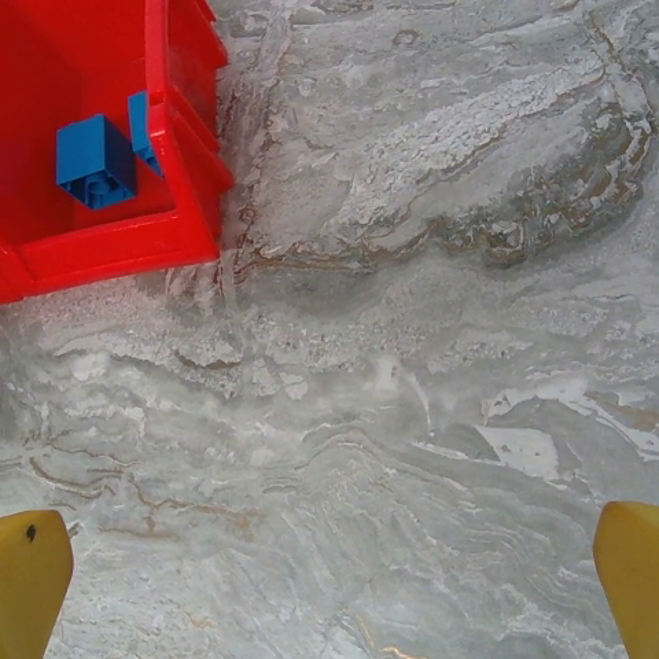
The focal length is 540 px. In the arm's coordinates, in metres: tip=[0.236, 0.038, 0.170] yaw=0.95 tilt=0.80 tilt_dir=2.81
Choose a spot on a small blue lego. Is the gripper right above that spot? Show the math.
Small blue lego: pixel (95, 157)
Where the gripper would land: (432, 514)
Offset right in the picture ≈ -0.168 m
Offset up in the picture ≈ 0.191 m
Picture right, in the arm's axes = (cos(yaw), sin(yaw)) = (cos(0.95), sin(0.95)) = (0.582, 0.813)
Picture up, in the arm's axes = (-sin(yaw), cos(yaw)) = (-0.813, 0.582)
Move = offset right × picture right + offset up × picture up = -0.168 × (0.582, 0.813) + 0.191 × (-0.813, 0.582) = (-0.253, -0.025) m
Goal = tip + move = (0.236, 0.038) + (-0.253, -0.025) = (-0.017, 0.013) m
Distance to move = √((-0.253)² + (-0.025)²) = 0.254 m
Lined up (within 0.02 m)? 0.254 ≥ 0.02, so no
